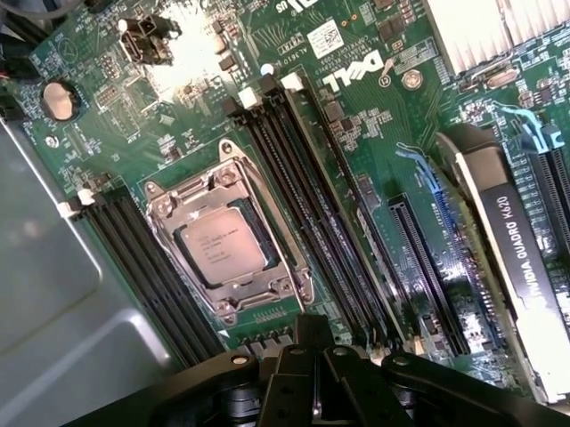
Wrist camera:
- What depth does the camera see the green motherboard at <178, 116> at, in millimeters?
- about 186 millimeters
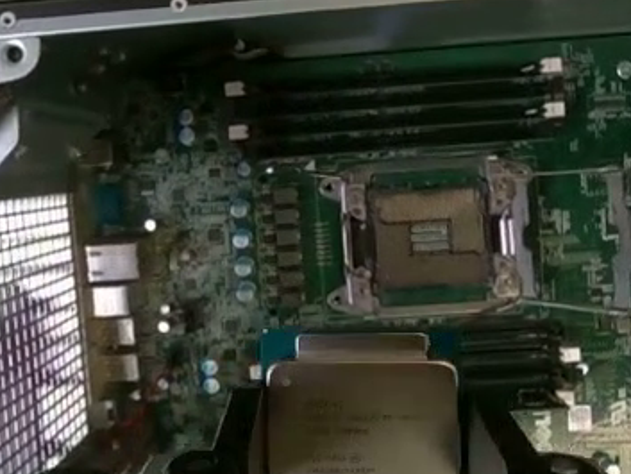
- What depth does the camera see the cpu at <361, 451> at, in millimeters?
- about 142 millimeters
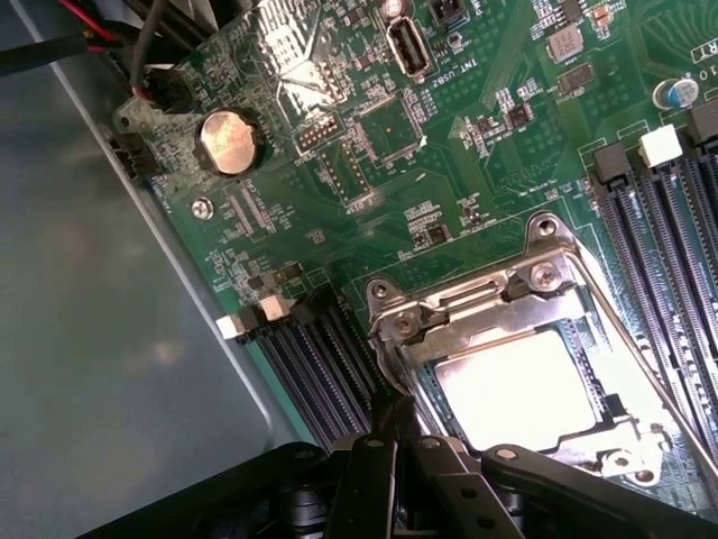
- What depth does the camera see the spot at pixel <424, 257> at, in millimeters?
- about 145 millimeters
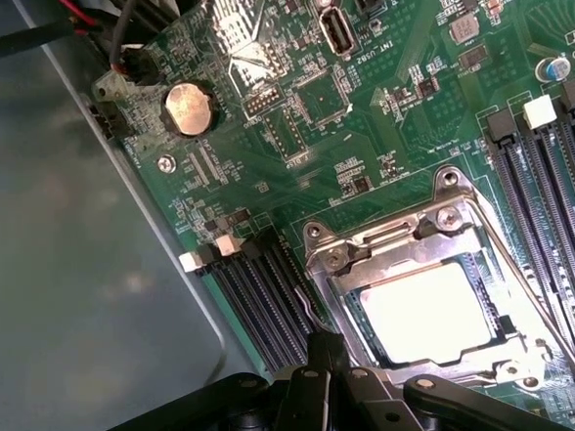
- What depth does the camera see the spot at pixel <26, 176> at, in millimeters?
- about 134 millimeters
